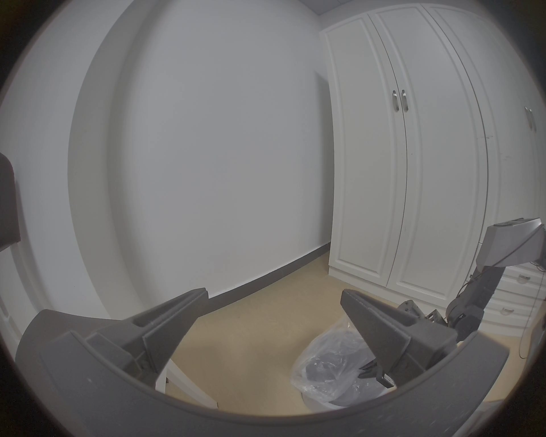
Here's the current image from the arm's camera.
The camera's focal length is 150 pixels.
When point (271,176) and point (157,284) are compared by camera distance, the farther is point (271,176).
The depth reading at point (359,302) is seventy millimetres.
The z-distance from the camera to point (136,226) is four hundred thirty millimetres.
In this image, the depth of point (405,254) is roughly five hundred sixty millimetres.
